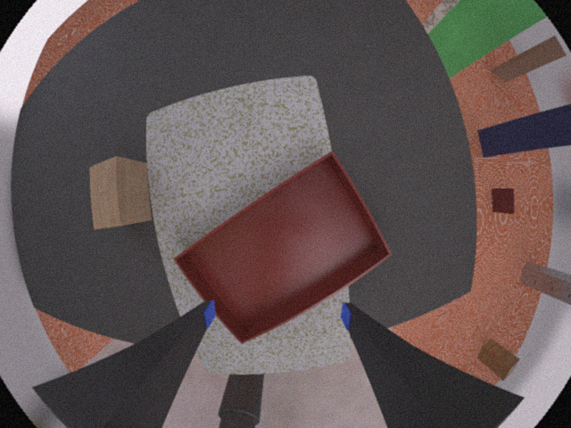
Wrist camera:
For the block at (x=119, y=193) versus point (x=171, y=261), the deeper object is point (x=171, y=261).
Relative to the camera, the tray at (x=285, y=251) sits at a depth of 25.1 centimeters.
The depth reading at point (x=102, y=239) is 25.0 centimeters.
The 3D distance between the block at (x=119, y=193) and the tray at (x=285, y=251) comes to 21.8 centimeters.
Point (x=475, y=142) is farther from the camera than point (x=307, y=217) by 86.9 centimeters.
